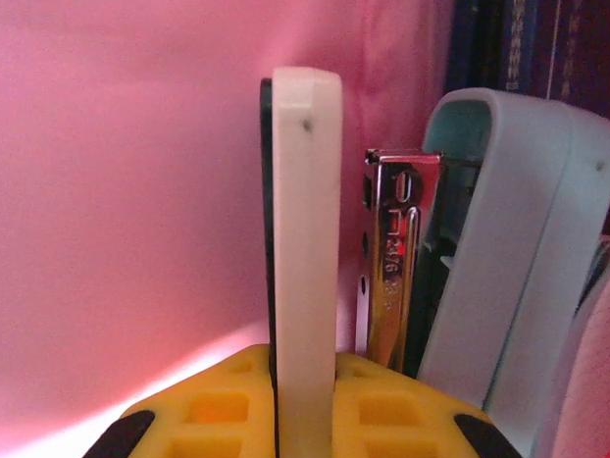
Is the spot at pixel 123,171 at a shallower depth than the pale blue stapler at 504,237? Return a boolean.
false
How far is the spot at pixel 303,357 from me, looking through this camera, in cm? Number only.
6.8
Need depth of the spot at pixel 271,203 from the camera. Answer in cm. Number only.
6.6
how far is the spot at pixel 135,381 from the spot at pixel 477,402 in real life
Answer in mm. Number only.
98
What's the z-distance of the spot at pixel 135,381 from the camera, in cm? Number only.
11.9
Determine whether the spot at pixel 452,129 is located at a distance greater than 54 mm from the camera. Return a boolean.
true
